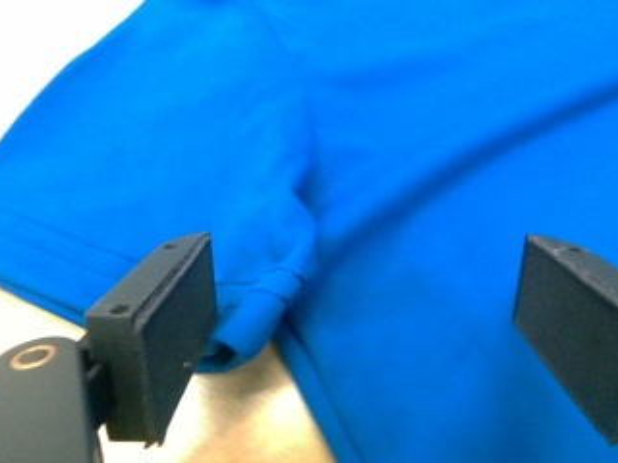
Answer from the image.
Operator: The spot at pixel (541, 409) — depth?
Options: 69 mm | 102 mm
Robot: 102 mm
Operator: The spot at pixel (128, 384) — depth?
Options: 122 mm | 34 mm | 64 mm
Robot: 64 mm
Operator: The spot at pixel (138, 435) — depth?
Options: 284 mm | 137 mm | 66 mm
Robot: 66 mm
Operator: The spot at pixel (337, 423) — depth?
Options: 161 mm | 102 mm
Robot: 102 mm
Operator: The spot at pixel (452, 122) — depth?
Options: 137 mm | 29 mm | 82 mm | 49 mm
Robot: 137 mm
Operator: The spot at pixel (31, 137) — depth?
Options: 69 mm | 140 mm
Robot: 140 mm
